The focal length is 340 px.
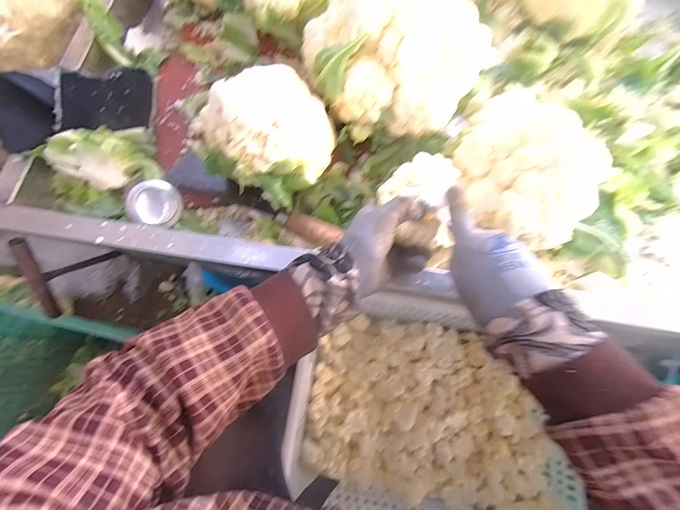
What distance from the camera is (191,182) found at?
1.511 ft

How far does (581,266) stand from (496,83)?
1.132ft

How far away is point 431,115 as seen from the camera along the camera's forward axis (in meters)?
0.41

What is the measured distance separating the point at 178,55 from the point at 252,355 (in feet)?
1.65

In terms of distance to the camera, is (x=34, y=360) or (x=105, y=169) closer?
(x=105, y=169)

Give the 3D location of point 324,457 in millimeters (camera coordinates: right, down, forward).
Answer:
(-30, 390, 647)

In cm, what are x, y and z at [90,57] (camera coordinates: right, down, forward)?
(-36.1, -28.6, 48.5)

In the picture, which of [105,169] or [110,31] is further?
[110,31]

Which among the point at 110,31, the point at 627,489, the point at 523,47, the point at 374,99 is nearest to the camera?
the point at 627,489

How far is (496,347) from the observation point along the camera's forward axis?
0.887 feet

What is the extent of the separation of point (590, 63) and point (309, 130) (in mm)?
533

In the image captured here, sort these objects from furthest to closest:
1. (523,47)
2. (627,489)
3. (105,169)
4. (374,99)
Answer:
(523,47) → (105,169) → (374,99) → (627,489)

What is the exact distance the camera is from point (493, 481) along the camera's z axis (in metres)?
0.61

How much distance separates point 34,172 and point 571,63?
32.26 inches

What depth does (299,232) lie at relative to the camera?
0.43 meters

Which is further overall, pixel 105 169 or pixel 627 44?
pixel 627 44

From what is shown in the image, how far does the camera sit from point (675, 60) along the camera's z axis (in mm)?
561

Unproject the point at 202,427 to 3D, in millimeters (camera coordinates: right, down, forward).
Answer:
(-103, 129, 251)

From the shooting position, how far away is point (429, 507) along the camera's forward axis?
594 millimetres

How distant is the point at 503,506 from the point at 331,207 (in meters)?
0.61

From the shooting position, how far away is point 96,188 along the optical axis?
458 mm

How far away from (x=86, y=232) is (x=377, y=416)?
0.57 metres

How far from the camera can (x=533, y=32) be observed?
1.848 feet
